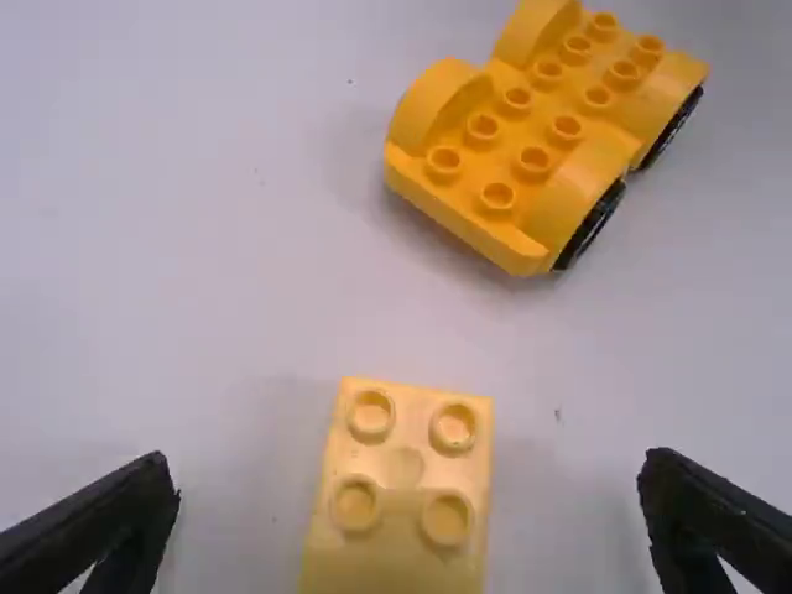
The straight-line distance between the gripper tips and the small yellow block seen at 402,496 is 0.7 cm.
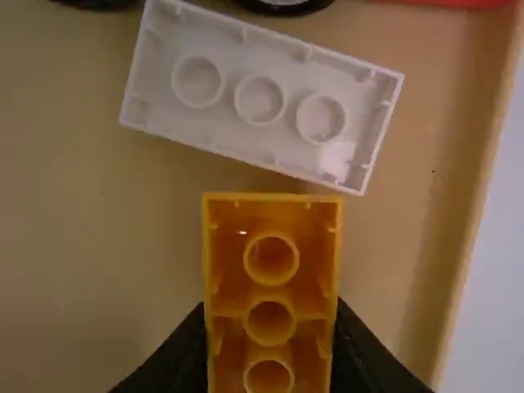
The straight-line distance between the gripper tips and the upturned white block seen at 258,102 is 6.1 cm.
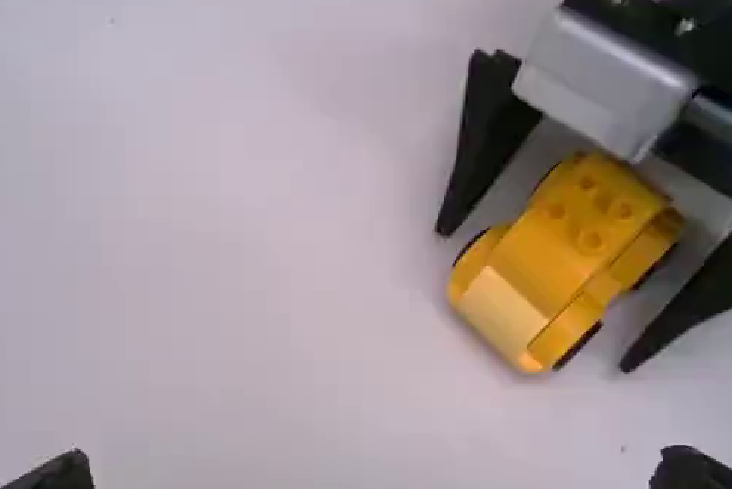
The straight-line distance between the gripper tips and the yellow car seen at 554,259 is 13.6 cm.
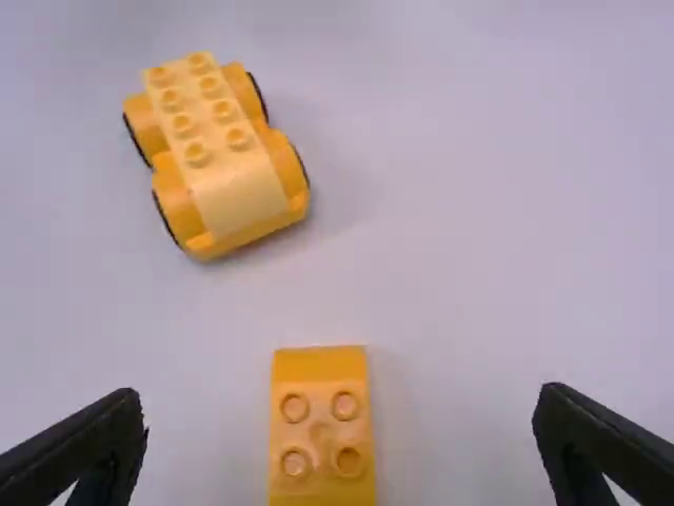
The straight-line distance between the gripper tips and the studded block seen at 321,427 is 3.3 cm.
